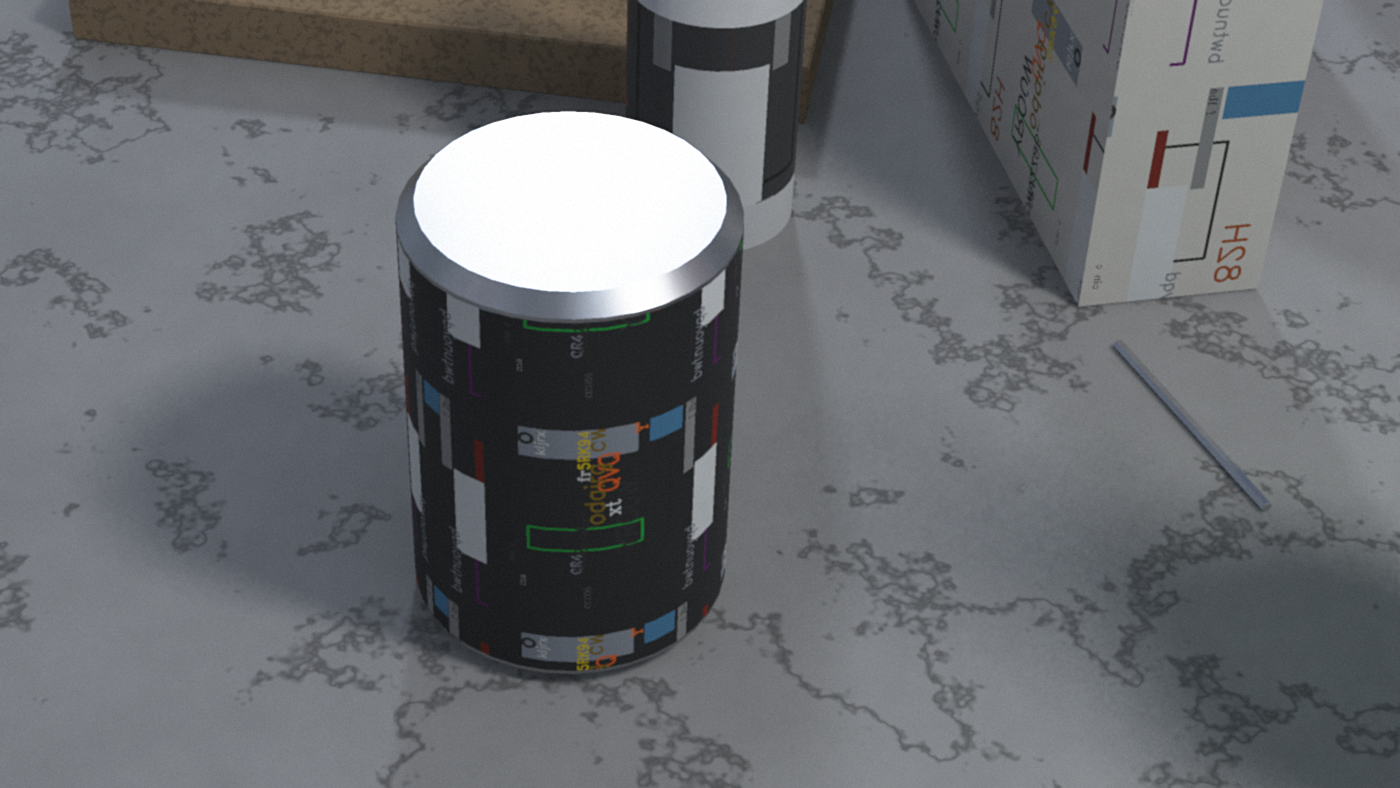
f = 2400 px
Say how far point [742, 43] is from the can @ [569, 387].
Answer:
That's roughly 0.176 m.
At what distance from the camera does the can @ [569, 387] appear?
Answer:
0.493 m.
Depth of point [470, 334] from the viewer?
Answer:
Somewhere near 0.491 m.
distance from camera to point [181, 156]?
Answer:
Roughly 0.709 m from the viewpoint.
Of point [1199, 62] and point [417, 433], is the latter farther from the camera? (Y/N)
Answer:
N
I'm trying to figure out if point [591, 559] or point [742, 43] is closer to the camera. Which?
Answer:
The closer one is point [591, 559].
